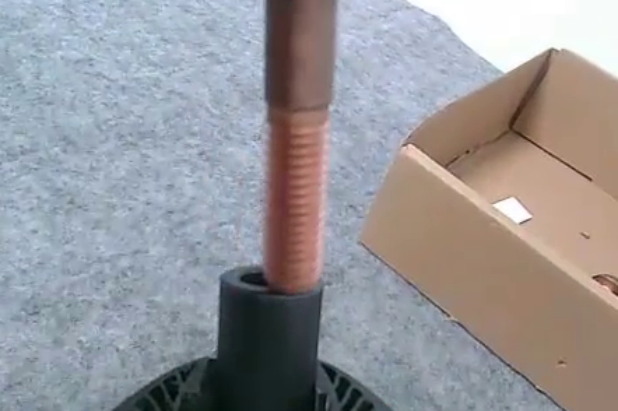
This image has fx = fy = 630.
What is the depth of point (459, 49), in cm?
51.0
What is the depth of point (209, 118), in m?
0.38
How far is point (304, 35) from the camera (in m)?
0.10
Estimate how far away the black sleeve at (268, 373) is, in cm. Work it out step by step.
Actual span ≈ 2.1 cm
Opposite edges: (209, 367), (315, 378)
Span in pixels = sqrt((315 - 209)^2 + (378 - 367)^2) = 107 px
Depth = focal length * actual span / span in pixels = 630 * 2.1 / 107 = 12.4 cm
